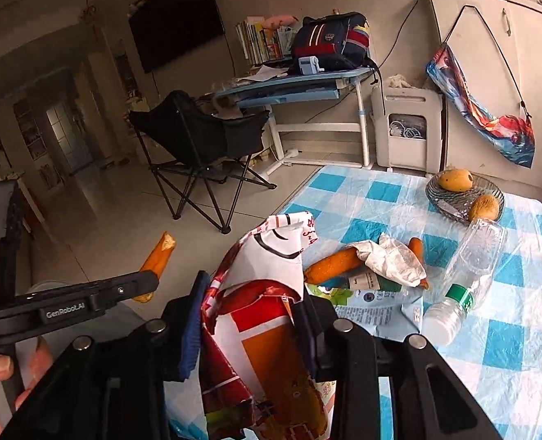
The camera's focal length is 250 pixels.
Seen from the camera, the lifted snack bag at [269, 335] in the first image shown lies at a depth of 0.1 m.
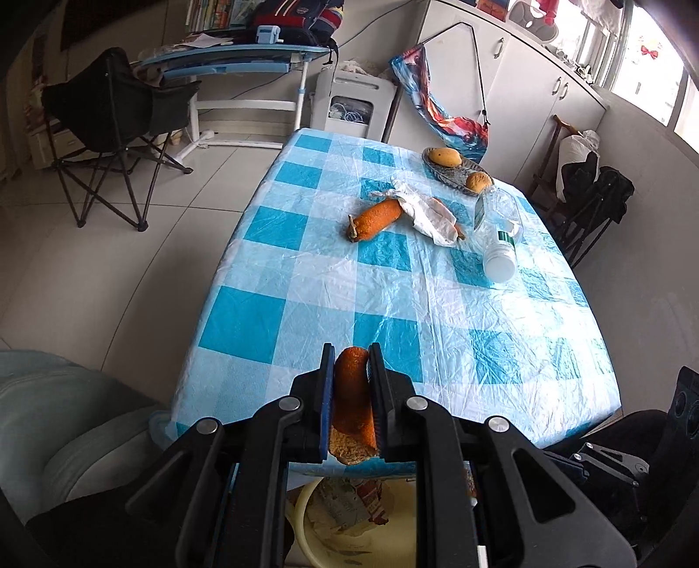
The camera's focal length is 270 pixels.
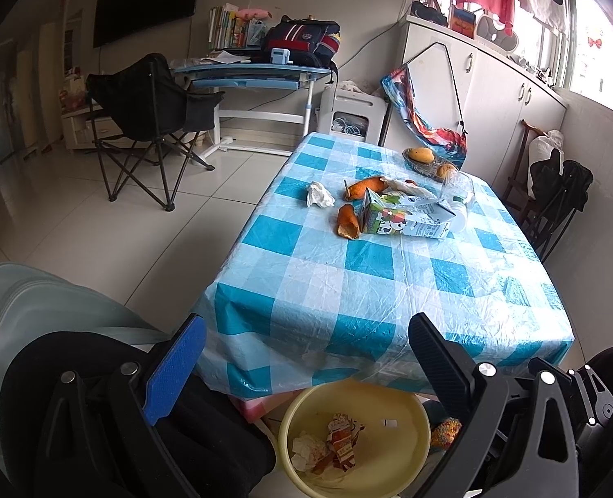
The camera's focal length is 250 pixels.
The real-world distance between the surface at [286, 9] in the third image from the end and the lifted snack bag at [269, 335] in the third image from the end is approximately 1.7 m.
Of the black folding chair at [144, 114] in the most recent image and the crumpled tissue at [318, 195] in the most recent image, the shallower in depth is the crumpled tissue.
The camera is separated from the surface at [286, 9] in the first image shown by 1.1 m.
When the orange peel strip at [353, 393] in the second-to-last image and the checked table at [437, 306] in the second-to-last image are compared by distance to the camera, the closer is the orange peel strip.
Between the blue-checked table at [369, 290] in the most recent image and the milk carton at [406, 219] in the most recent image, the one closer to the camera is the blue-checked table.
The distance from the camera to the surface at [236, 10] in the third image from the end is 1.3 m.
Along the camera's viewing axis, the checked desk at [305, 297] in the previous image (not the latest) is 0.2 m out.
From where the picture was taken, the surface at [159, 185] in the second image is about 0.9 m away.
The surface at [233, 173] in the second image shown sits 1.1 m from the camera.
